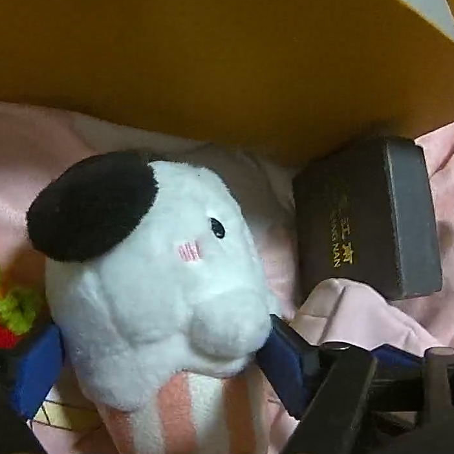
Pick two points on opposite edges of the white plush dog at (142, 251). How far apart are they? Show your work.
True size ~ 6.1 cm
Edges: (105, 154), (189, 372)
Size in the image = sqrt((189 - 105)**2 + (372 - 154)**2) = 234 px
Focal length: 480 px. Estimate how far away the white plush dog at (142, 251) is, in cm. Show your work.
Distance = focal length * true size / size in the image = 480 * 6.1 / 234 = 12.5 cm
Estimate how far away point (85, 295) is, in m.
0.122
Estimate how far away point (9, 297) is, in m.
0.152
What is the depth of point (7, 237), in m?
0.165
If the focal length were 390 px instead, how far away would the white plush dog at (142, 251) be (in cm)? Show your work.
Distance = focal length * true size / size in the image = 390 * 6.1 / 234 = 10.2 cm
